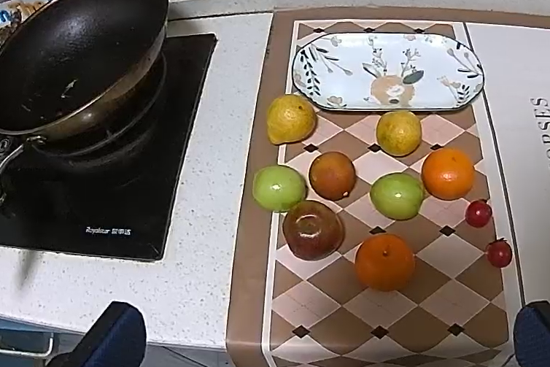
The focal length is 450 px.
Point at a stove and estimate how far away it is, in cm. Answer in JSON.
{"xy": [48, 189], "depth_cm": 56.4}
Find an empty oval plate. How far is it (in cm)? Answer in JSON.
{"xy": [388, 73], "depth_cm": 64.7}
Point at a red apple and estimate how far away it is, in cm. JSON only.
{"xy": [312, 229], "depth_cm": 47.0}
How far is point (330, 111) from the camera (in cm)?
61.8
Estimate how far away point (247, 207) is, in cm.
54.1
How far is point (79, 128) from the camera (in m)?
0.479
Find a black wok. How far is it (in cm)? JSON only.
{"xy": [74, 57], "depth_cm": 61.8}
